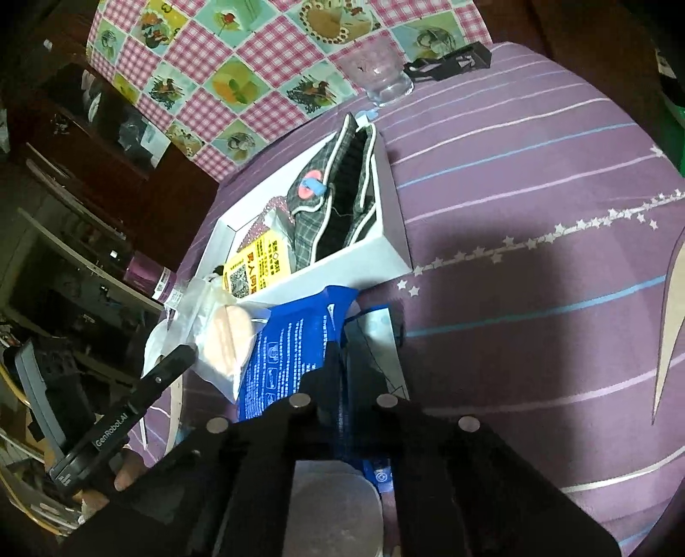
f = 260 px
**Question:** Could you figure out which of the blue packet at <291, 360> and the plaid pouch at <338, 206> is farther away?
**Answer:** plaid pouch

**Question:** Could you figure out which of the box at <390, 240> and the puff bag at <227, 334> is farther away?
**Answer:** puff bag

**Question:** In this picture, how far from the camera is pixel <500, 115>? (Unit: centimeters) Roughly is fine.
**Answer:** 17

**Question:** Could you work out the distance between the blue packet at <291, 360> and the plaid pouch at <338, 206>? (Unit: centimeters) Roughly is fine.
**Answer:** 10

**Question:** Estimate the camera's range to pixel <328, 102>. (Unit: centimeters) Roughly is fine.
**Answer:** 45

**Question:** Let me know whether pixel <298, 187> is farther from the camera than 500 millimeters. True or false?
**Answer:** false

